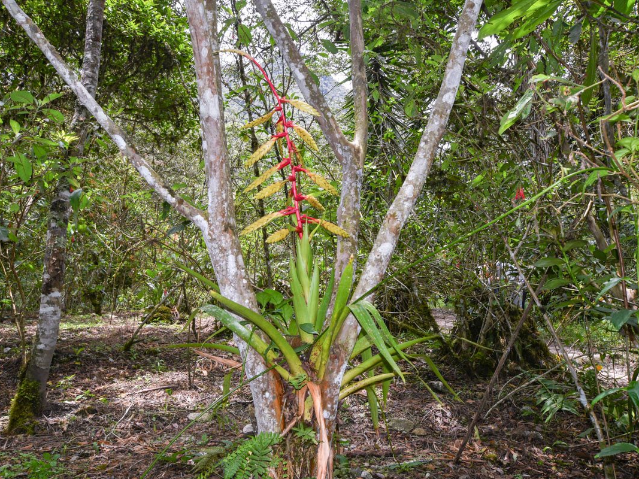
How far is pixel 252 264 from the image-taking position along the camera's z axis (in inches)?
202

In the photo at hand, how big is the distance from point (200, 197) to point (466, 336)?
2875 millimetres

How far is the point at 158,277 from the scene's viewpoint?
534cm

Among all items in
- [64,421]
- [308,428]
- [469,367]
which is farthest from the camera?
[469,367]

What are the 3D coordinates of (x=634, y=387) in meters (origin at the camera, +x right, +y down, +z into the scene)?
(0.93, 0.44, 1.23)

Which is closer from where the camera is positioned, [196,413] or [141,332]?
[196,413]

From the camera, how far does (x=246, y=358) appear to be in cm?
137

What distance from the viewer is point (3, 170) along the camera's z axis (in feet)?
8.64

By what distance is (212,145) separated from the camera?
1.49 meters

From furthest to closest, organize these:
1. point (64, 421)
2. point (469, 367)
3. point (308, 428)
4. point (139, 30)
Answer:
point (139, 30) > point (469, 367) > point (64, 421) > point (308, 428)

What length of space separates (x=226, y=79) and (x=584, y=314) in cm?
435

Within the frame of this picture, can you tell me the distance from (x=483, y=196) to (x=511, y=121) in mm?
2288

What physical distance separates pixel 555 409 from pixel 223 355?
372cm

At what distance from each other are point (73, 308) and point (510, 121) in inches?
408

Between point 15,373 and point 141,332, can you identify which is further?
point 141,332

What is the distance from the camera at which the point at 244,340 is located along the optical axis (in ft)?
4.54

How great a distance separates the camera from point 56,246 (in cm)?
316

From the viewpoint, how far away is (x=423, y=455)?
2.59 metres

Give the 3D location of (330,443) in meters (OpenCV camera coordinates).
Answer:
(0.03, 0.66, 1.34)

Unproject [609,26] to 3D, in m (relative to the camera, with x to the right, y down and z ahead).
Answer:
(1.13, -0.83, 1.63)

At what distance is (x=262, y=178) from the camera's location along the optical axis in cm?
140

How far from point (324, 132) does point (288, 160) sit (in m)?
0.33

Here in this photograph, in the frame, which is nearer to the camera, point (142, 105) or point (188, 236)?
point (188, 236)
